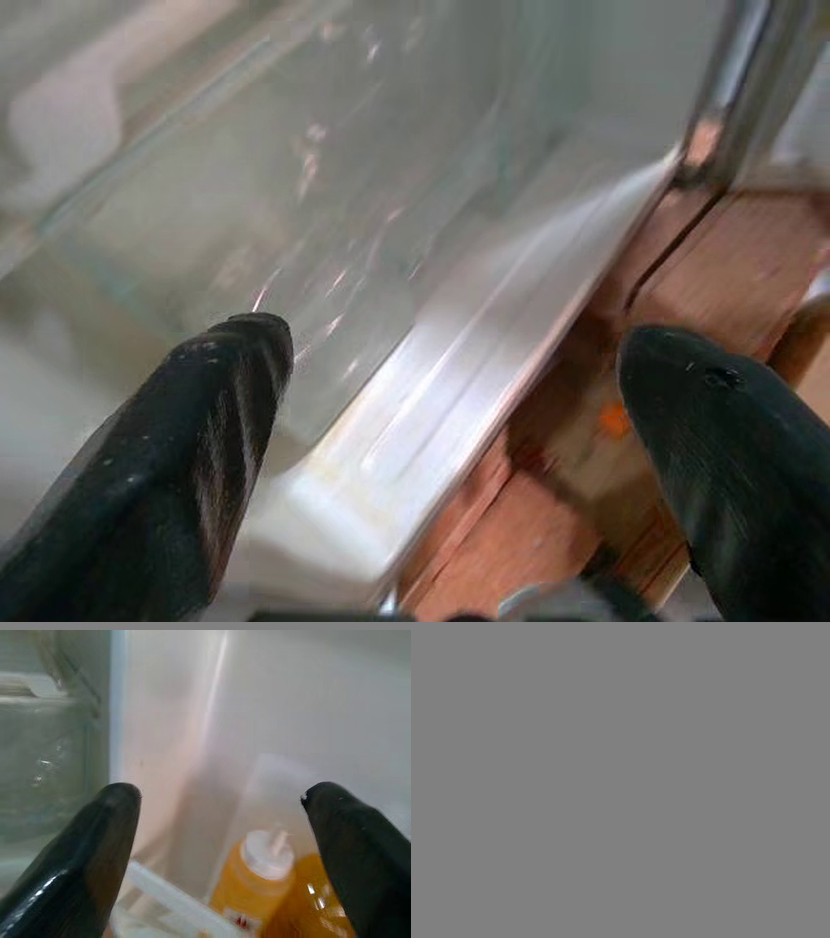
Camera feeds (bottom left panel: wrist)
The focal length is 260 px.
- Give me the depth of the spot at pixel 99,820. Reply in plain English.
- Estimated at 0.07 meters.
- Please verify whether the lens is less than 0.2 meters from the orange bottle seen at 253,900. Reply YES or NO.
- YES.
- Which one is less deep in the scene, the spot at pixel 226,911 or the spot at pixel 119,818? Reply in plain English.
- It looks like the spot at pixel 119,818 is nearer.
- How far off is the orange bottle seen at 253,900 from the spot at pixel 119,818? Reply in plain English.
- My estimate is 0.13 meters.
